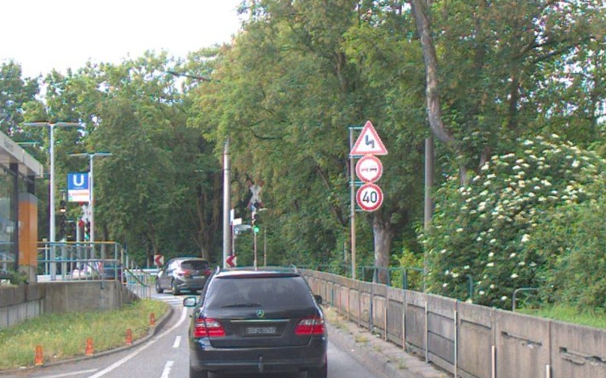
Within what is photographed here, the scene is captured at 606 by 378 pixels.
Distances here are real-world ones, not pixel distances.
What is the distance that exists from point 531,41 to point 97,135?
43.9 m

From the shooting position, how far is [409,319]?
1850cm

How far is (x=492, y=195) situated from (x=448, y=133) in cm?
206

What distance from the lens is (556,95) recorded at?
28.0 m

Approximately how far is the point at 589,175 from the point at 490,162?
18.1 ft

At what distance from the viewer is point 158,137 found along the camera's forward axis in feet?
234

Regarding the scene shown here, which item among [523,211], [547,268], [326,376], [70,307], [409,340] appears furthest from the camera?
[70,307]

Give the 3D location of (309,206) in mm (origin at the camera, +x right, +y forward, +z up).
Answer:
(311, 57169, -808)

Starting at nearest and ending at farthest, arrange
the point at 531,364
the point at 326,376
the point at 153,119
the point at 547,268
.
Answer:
the point at 531,364 → the point at 326,376 → the point at 547,268 → the point at 153,119

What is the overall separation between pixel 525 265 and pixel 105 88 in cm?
4986

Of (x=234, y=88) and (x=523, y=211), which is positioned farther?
(x=234, y=88)

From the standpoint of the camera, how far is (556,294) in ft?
77.6

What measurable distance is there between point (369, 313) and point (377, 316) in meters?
0.73

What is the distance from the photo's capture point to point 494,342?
12.6 metres

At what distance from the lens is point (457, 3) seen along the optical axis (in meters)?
30.0

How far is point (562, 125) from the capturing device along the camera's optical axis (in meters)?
31.2

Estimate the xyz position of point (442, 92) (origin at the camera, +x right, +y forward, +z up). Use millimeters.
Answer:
(3207, 28237, 2104)

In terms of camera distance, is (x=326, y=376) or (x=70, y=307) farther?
(x=70, y=307)

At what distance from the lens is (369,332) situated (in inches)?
903

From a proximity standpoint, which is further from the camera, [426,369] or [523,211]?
[523,211]

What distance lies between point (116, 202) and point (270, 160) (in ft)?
63.1

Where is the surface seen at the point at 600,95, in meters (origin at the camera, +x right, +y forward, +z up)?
(7.57, 31.29, 2.25)

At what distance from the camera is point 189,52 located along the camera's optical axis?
77.6 meters
